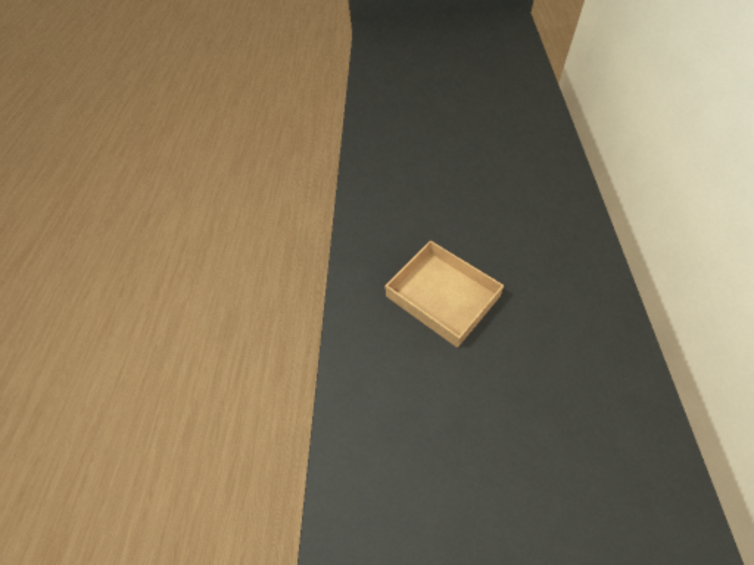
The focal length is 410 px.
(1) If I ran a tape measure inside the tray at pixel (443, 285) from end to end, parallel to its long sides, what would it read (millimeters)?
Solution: ~151 millimetres
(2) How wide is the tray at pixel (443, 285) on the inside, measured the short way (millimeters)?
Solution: ~122 millimetres
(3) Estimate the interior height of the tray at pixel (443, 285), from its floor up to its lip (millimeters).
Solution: ~34 millimetres
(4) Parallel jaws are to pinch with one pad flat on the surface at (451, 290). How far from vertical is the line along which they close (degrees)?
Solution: ~0 degrees
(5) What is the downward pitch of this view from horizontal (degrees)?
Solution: ~57 degrees
